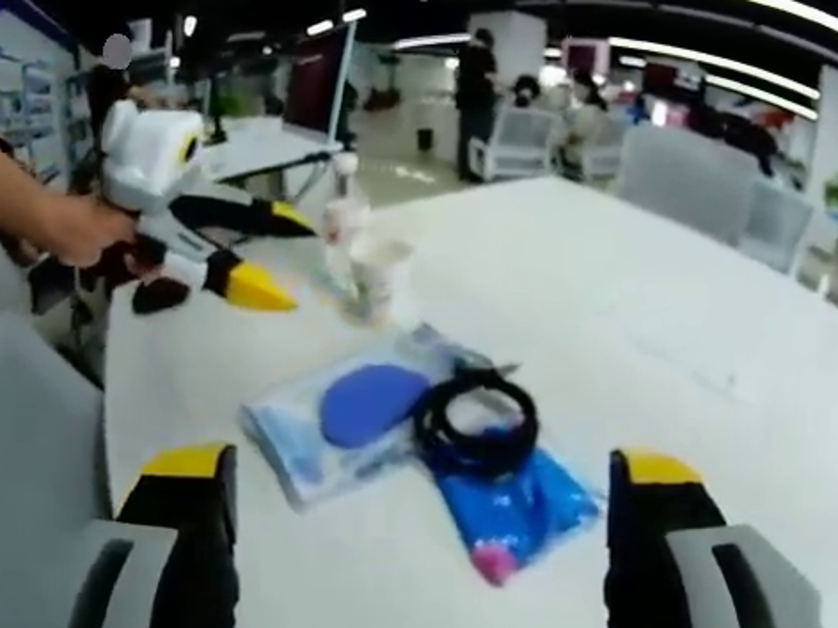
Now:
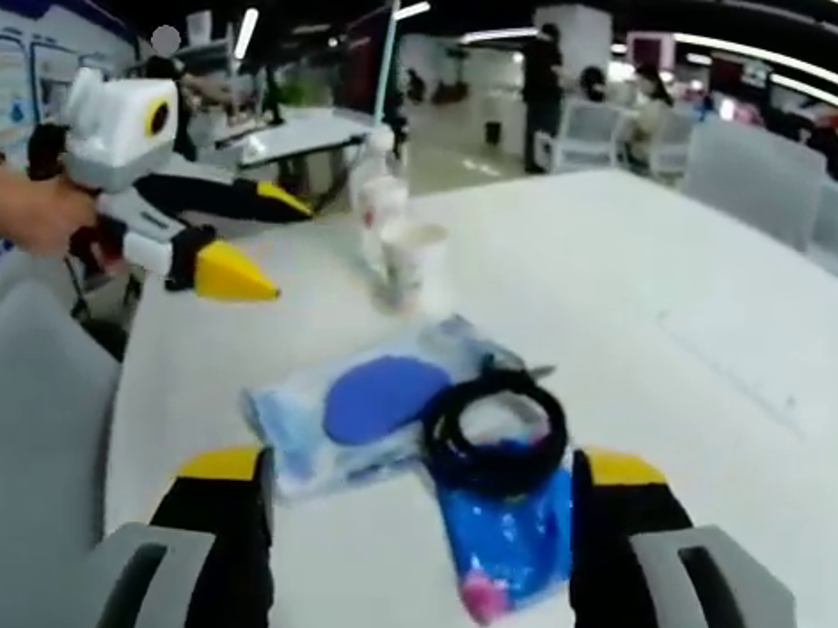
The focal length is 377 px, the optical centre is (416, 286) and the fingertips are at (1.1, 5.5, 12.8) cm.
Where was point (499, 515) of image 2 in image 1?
[492, 493]
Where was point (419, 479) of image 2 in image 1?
[418, 471]
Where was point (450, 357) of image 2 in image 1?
[425, 362]
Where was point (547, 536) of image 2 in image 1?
[536, 506]
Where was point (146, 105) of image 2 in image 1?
[182, 138]
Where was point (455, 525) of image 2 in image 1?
[457, 506]
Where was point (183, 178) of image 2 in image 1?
[206, 198]
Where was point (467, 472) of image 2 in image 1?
[460, 460]
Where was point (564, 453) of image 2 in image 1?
[536, 437]
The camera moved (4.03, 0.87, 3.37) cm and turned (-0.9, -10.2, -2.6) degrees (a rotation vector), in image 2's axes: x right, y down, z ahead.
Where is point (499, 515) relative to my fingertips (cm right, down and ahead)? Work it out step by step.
Same point in image 1: (492, 493)
Lens distortion: significant, but it mostly cancels in the depth
With the camera's turn undone = (492, 493) rotated by (0.9, 10.2, 2.6) degrees = (554, 501)
Parallax in x = 554 − 499 = 55 px
Pixels from centre = 554 − 416 = 138 px
Depth = (focal length × move right − pixels from centre × move ahead) / parallax = (377 × 4.03 − 138 × 3.37) / 55 = (1519.31 − 465.06) / 55 = 1054.25 / 55 = 19.2 cm
Right of the camera ≈ 5.0 cm
Down from the camera ≈ 13.7 cm
Offset = (right, down, depth) − fingertips = (5.0, 13.7, 19.2) − (1.1, 5.5, 12.8) = (3.9, 8.2, 6.4) cm
Would closing now pinch that exact spot? no
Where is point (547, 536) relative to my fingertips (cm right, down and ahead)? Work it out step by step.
Same point in image 1: (536, 506)
Lens distortion: too large to triangulate
Estimated depth ≈ 17.6 cm
Right of the camera ≈ 7.7 cm
Down from the camera ≈ 14.7 cm
Offset = (right, down, depth) − fingertips = (7.7, 14.7, 17.6) − (1.1, 5.5, 12.8) = (6.6, 9.2, 4.8) cm
Would closing now pinch that exact spot? no
